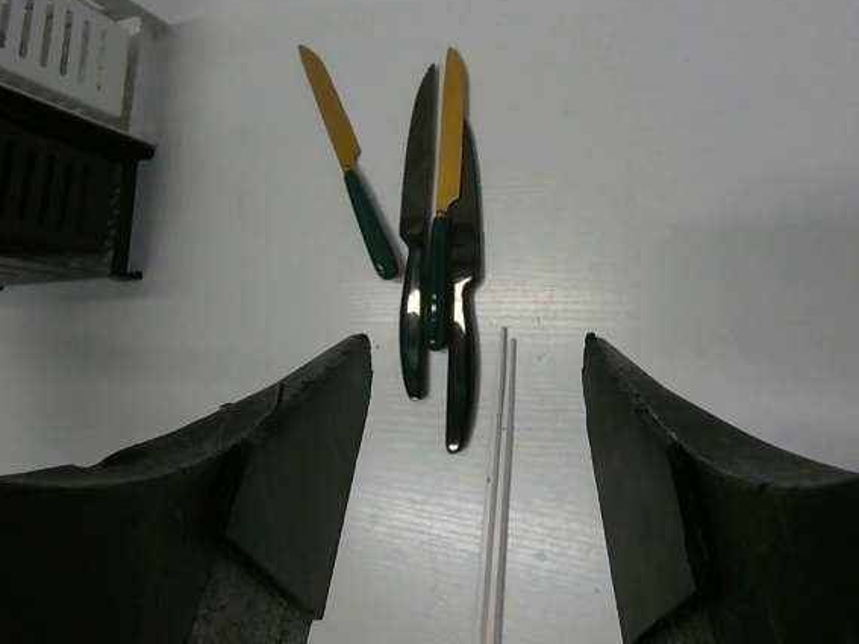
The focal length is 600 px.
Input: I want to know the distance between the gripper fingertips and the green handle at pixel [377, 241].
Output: 24.2 cm
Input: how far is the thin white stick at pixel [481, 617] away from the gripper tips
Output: 24.7 cm
